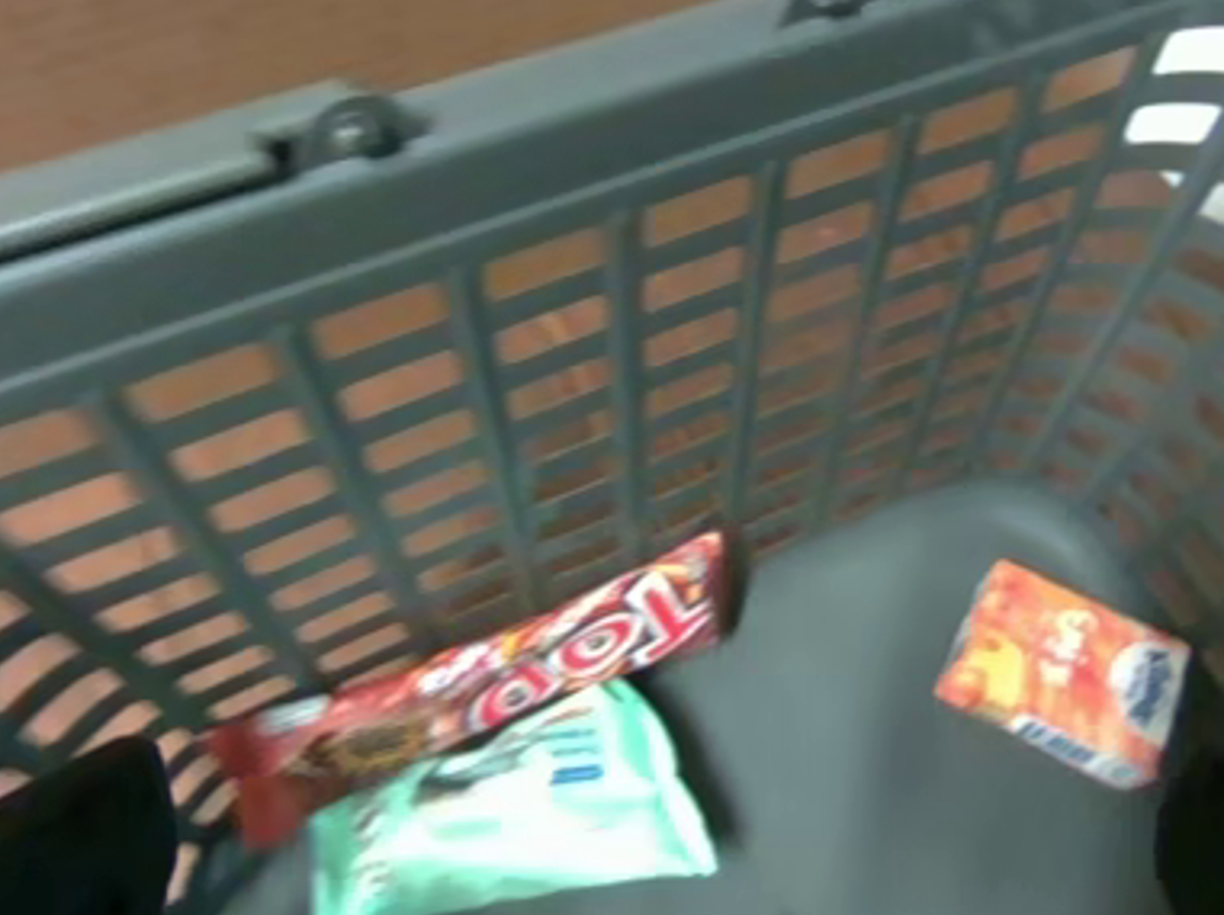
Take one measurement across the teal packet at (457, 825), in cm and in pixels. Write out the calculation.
Physical size: about 11.7 cm
Edges: (313, 859), (676, 774)
Size in pixels = sqrt((676 - 313)^2 + (859 - 774)^2) = 373 px
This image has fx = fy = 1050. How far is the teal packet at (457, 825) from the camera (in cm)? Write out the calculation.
Distance from the camera = focal length * physical size / size in pixels = 1050 * 11.7 / 373 = 32.9 cm
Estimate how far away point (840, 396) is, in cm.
32.0
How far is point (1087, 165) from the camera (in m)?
0.28
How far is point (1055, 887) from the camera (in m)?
0.35
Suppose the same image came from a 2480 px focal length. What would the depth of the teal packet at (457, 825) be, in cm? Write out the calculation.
Distance from the camera = focal length * physical size / size in pixels = 2480 * 11.7 / 373 = 77.8 cm
